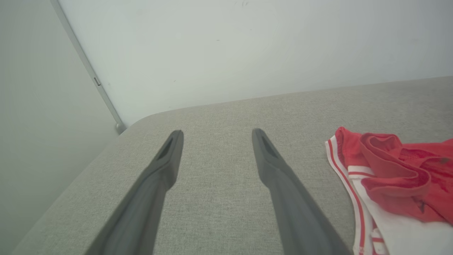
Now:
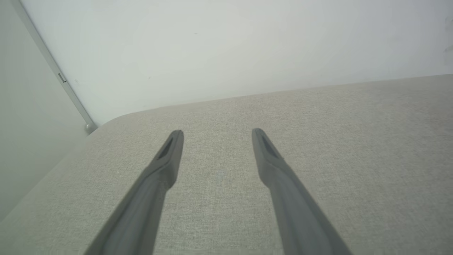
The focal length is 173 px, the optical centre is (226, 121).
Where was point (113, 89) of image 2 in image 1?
[141, 92]
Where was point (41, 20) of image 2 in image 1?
[81, 30]
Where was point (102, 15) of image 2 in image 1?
[135, 25]
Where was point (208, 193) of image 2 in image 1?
[237, 175]
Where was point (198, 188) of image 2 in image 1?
[228, 171]
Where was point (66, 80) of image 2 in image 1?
[100, 84]
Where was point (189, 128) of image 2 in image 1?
[216, 124]
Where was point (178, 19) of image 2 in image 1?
[202, 27]
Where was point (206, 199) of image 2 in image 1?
[236, 180]
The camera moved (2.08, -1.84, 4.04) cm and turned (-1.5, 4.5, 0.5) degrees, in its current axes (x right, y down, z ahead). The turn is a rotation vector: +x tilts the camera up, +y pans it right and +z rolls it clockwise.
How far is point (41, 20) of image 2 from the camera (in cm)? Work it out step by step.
Match in image 1: (81, 30)
Lens distortion: too large to triangulate
Estimated depth ≈ 55.2 cm
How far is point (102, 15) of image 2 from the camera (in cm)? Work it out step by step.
Match in image 1: (135, 25)
Lens distortion: too large to triangulate
Estimated depth ≈ 54.2 cm
